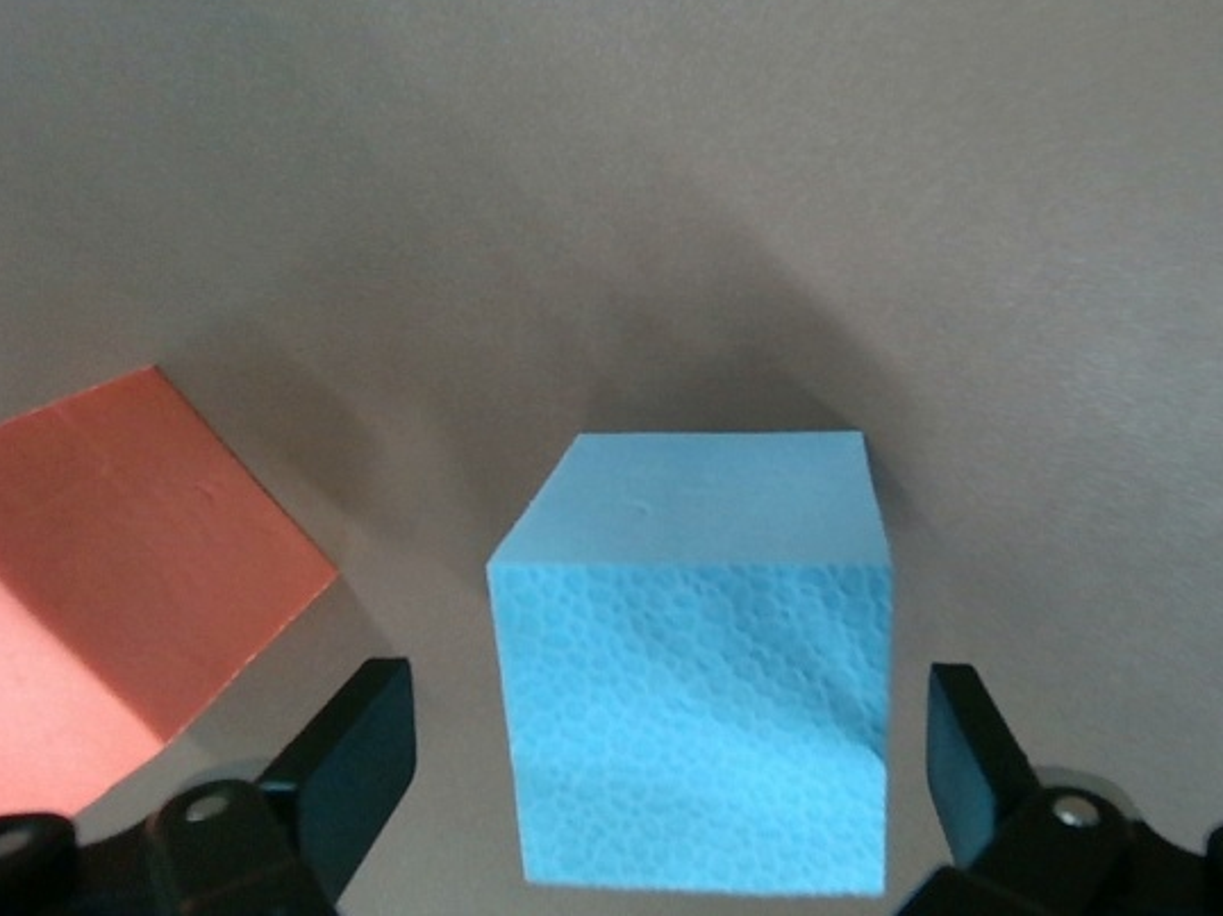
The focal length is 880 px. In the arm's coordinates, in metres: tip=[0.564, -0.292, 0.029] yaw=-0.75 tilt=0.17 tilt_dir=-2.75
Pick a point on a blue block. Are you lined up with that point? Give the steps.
Blue block: pixel (696, 655)
Going straight down, the gripper lands at: (670, 713)
Offset right in the image ≈ 0.008 m
Offset up in the image ≈ 0.028 m
Image right, in the arm's axes = (cos(yaw), sin(yaw)) = (cos(-0.75), sin(-0.75)) = (0.732, -0.682)
Image up, in the arm's axes = (-sin(yaw), cos(yaw)) = (0.682, 0.732)
Move = offset right × image right + offset up × image up = 0.008 × (0.732, -0.682) + 0.028 × (0.682, 0.732) = (0.025, 0.015) m
Goal = tip + move = (0.564, -0.292) + (0.025, 0.015) = (0.589, -0.277) m
Length of the move = √(0.025² + 0.015²) = 0.029 m
Lined up (within 0.02 m)? 0.029 ≥ 0.02, so no
